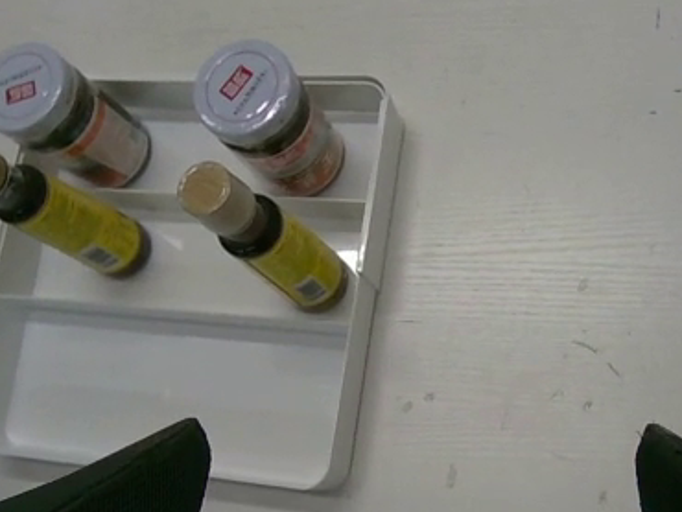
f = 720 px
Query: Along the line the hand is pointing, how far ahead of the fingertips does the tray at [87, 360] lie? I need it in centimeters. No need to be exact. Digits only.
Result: 24
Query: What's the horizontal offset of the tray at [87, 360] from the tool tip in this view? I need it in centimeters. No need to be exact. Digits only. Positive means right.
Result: -25
